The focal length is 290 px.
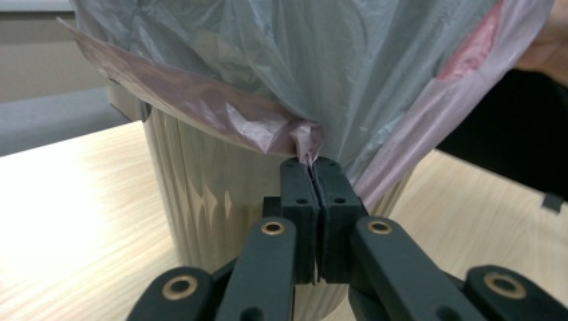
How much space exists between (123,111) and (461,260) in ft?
6.57

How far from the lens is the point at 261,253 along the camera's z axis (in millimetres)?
61

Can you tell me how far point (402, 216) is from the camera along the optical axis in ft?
1.20

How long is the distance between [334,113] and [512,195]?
0.46 metres

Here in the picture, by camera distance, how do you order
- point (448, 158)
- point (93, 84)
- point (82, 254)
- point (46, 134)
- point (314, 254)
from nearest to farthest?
point (314, 254), point (82, 254), point (448, 158), point (93, 84), point (46, 134)

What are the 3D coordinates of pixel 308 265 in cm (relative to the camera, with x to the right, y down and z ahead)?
(0.7, 3.0, 8.2)

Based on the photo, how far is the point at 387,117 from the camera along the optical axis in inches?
4.48

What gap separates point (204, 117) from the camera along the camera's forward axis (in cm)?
10.1

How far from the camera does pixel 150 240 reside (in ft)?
0.95

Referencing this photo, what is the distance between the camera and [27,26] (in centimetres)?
114.4

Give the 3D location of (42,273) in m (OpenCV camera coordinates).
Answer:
(-0.209, 0.098, 0.249)

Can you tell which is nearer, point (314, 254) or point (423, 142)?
point (314, 254)

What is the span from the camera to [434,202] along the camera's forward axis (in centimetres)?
39.6

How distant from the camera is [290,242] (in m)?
0.07

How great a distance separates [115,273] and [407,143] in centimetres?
26.7

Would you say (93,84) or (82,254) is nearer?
(82,254)

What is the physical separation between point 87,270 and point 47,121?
1934mm

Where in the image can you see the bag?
[335, 66]
